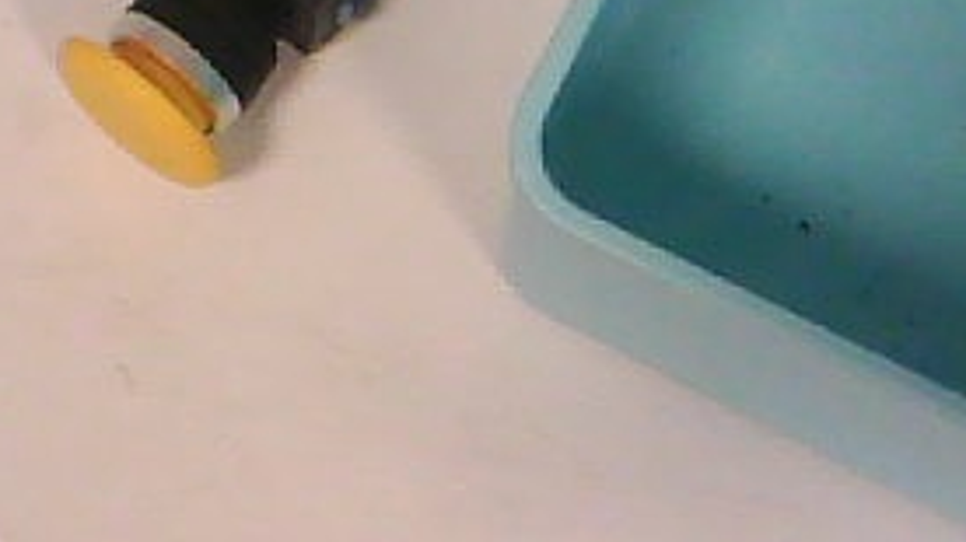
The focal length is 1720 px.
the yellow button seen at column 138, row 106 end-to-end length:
36 millimeters.
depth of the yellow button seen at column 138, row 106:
312 millimeters.
